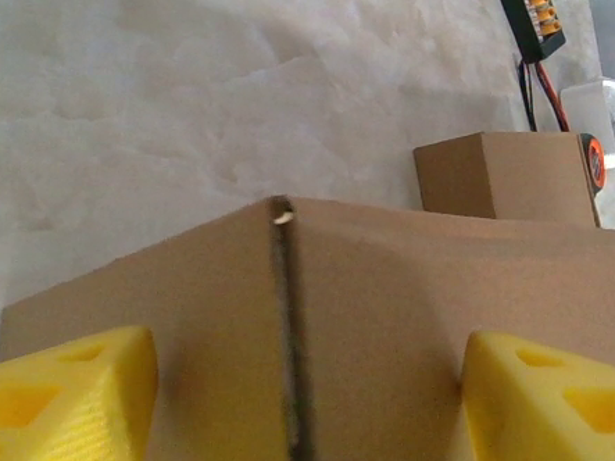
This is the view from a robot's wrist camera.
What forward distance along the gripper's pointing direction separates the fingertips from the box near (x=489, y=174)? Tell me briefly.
8.5in.

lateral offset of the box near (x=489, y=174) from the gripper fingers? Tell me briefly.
Just about 4.2in to the right.

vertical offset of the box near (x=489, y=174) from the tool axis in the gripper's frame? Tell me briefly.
Move 3.1in down.

